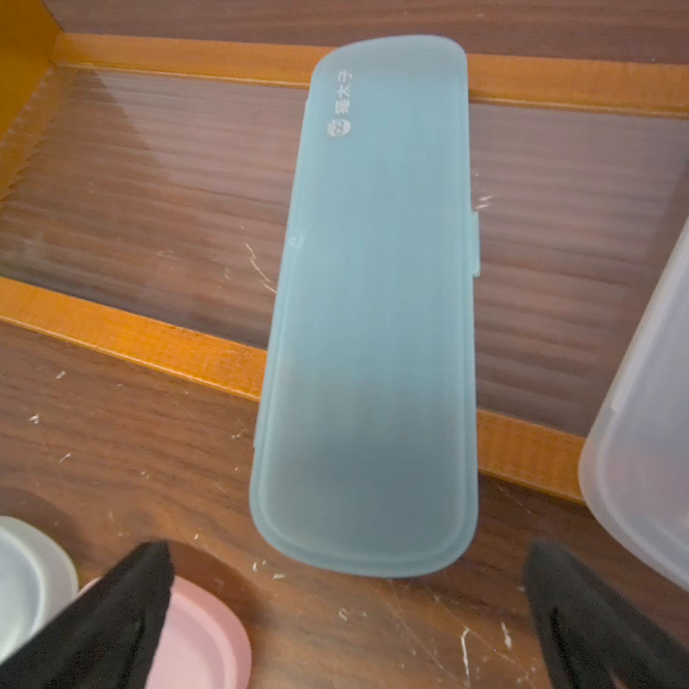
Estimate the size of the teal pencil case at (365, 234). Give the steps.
Actual size ≈ 23.0 cm
Opposite edges: (363, 574), (367, 41)
Size in the image = √((367 - 363)² + (574 - 41)²) = 533 px
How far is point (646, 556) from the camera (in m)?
0.11
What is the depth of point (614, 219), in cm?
17.6
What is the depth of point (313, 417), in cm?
13.9
